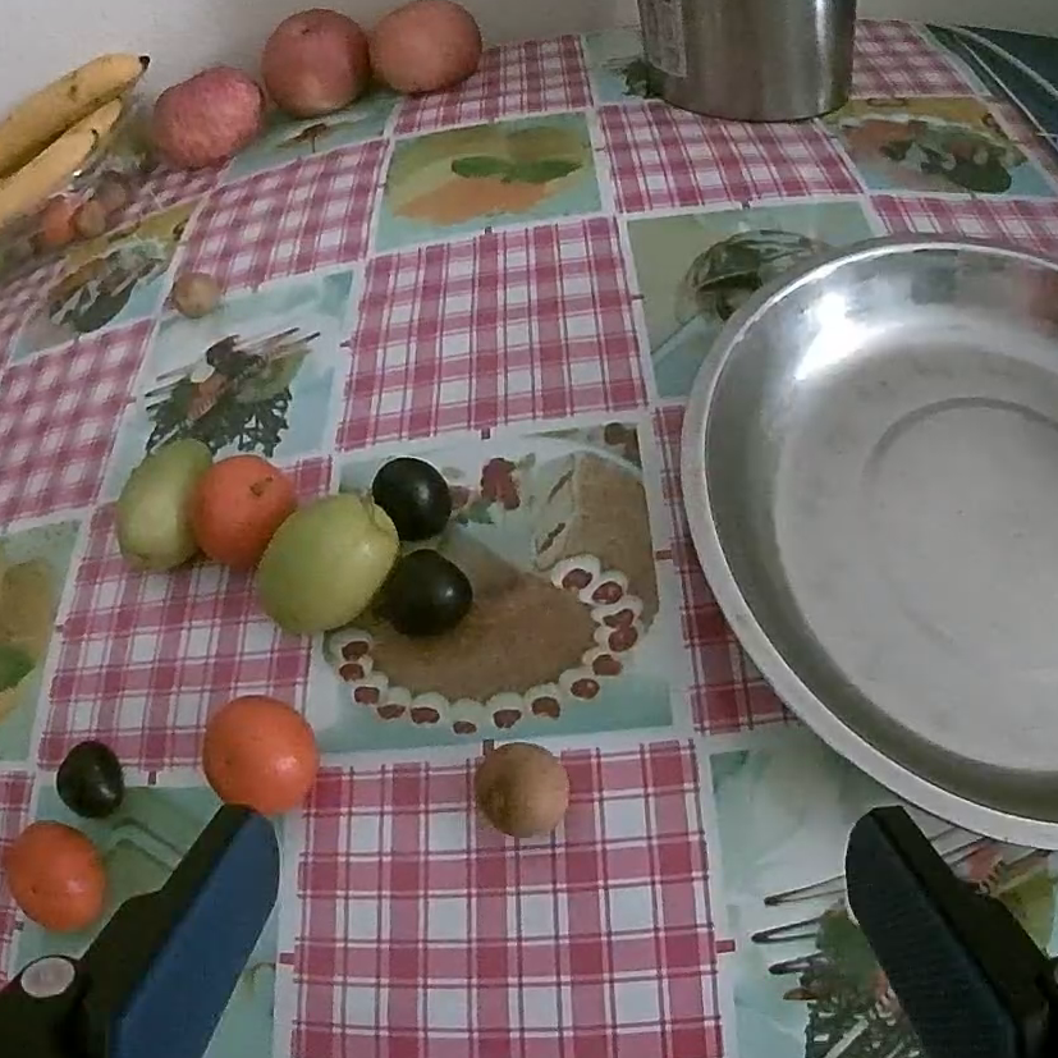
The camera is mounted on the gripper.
how far is the empty steel plate at (995, 543) from the brown fruit at (521, 789) in real life
[millimetres] Leave out the unit. 180
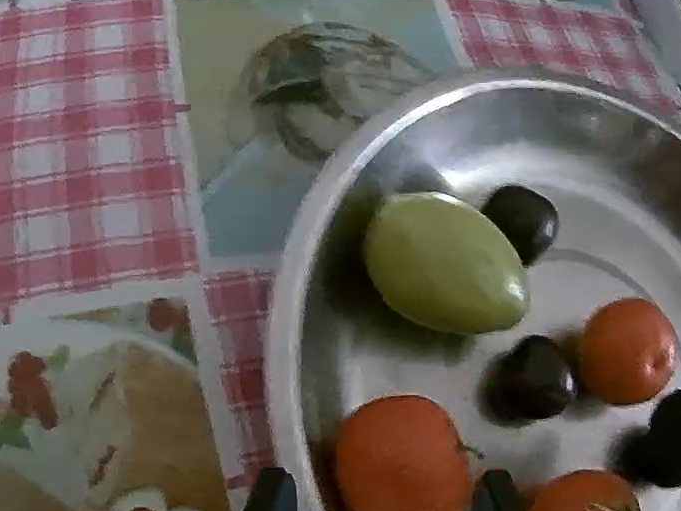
how far is the orange at (403, 470) from the green mango at (443, 265) in real life
[millimetres] Leave out the unit. 59
